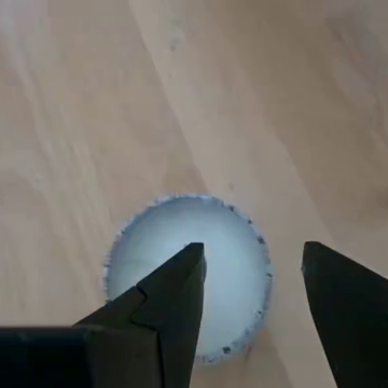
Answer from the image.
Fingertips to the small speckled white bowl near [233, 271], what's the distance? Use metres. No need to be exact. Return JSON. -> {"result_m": 0.02}
